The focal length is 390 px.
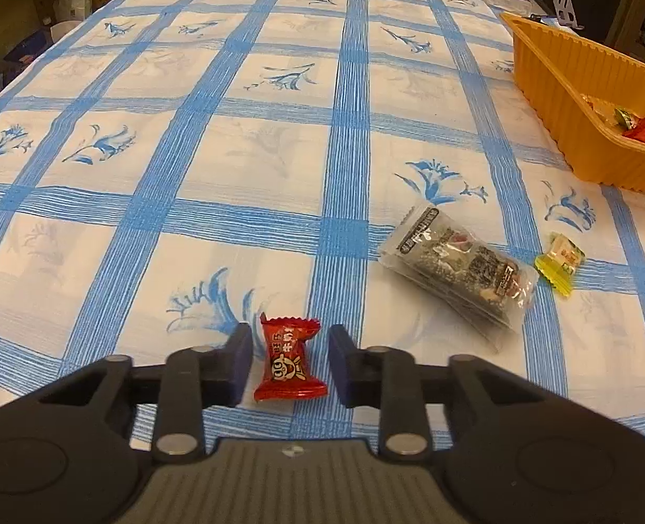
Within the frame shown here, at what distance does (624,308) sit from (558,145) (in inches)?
6.33

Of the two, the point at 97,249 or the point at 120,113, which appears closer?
the point at 97,249

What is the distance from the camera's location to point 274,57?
1.102 ft

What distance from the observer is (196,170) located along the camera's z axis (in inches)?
9.65

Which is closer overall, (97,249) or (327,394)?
(327,394)

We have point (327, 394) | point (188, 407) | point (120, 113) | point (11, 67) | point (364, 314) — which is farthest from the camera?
point (11, 67)

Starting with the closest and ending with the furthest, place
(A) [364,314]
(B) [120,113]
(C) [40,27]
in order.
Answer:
(A) [364,314], (B) [120,113], (C) [40,27]

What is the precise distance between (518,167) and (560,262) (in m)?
0.096

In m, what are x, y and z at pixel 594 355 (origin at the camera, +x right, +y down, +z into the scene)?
(0.168, 0.060, 0.193)

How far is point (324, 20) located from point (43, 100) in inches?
12.81

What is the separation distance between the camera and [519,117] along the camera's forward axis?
0.317 meters

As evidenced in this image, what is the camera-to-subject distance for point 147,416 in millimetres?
159

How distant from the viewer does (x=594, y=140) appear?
0.234 meters

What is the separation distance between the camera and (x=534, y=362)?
0.624ft

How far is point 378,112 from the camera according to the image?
0.296m

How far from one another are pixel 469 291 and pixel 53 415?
182mm

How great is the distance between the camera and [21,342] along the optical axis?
0.167 meters

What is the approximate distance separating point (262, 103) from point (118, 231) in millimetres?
154

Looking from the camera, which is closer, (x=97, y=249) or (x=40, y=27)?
(x=97, y=249)

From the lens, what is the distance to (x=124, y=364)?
0.282 feet

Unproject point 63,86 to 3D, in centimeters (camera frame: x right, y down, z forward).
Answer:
(-25.9, -17.4, 30.1)

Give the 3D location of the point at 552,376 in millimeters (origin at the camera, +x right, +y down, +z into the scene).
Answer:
(130, 66, 186)

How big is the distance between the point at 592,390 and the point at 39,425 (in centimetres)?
25.1
